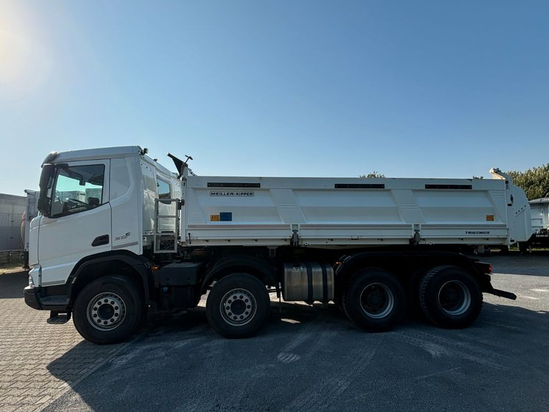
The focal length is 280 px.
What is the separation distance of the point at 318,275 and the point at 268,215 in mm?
1432

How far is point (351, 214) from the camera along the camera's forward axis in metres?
5.21

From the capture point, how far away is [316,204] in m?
5.19

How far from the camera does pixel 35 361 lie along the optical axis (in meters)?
4.11

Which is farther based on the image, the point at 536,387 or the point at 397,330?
the point at 397,330

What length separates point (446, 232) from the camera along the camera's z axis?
17.4 ft

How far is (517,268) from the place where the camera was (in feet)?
39.5

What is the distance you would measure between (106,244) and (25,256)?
905cm

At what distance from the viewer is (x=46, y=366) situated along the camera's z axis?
12.9ft

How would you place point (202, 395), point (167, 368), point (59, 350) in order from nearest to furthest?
point (202, 395)
point (167, 368)
point (59, 350)

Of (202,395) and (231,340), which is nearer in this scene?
(202,395)

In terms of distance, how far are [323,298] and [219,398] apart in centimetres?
254

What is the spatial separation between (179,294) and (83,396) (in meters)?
1.86

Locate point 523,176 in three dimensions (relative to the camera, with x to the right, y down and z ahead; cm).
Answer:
(2405, -273, 2713)

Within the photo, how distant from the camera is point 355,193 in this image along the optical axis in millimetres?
5269

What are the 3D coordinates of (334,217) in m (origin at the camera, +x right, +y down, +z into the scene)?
(1.10, 0.23, 5.19)

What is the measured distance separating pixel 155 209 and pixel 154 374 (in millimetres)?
2696

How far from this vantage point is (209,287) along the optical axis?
4896 mm

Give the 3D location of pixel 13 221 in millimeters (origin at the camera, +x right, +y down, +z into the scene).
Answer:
(-12263, 755, 13325)

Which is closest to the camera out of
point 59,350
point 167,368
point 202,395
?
point 202,395

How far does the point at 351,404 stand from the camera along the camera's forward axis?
2.86 m

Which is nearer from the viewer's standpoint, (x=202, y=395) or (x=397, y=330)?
(x=202, y=395)

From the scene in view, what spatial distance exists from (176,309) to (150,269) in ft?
2.76
